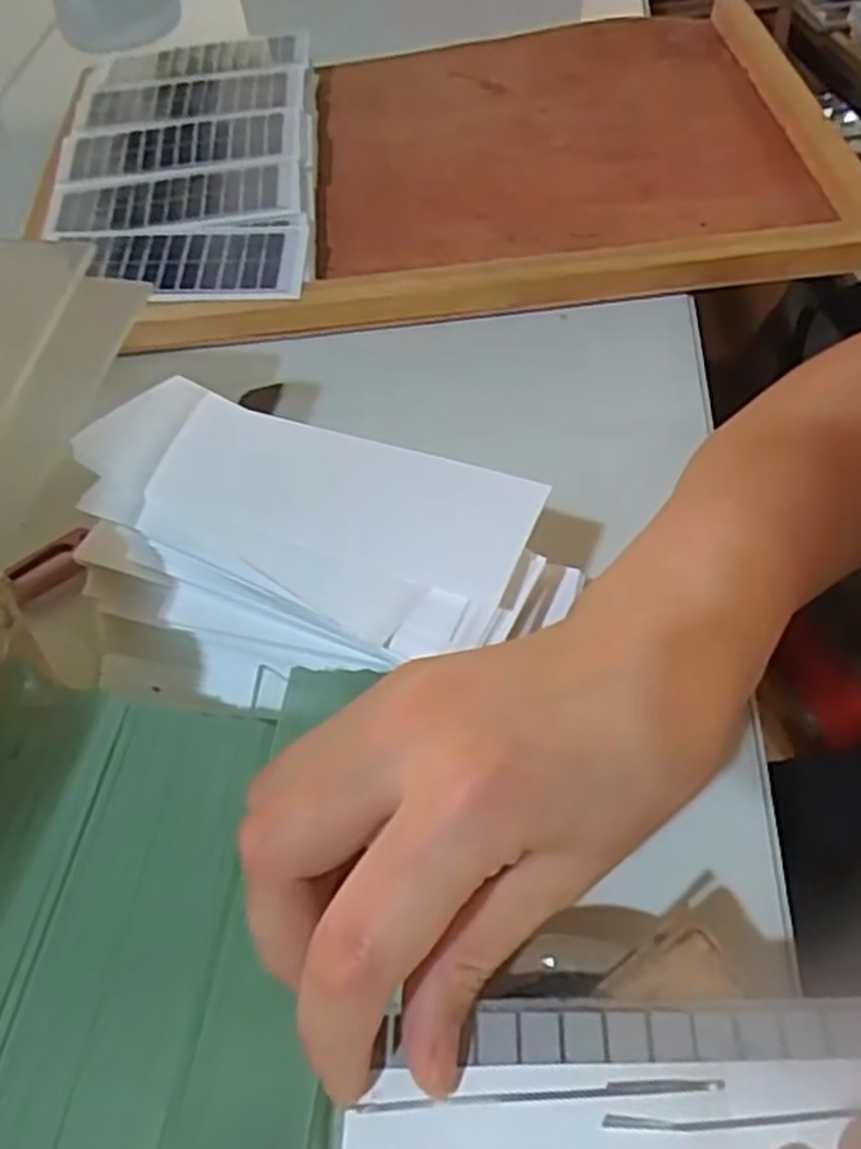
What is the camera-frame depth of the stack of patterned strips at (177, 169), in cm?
50.0
